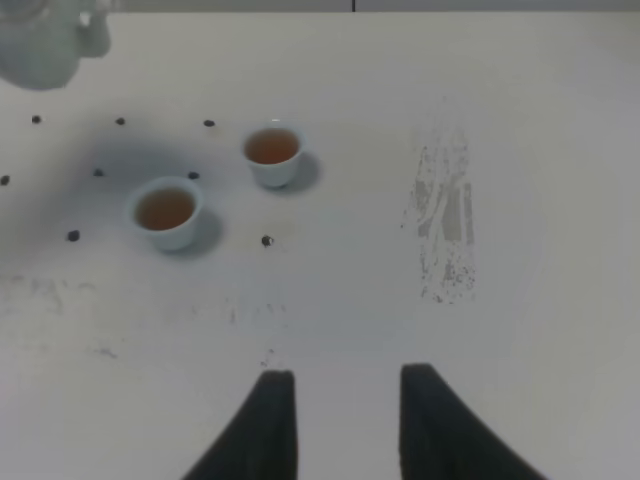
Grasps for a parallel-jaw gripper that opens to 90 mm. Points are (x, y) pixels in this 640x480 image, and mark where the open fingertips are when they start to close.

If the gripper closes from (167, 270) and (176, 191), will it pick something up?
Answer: Yes

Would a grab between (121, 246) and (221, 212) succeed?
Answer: Yes

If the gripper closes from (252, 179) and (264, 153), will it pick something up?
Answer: No

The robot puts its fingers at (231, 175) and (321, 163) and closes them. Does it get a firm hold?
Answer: Yes

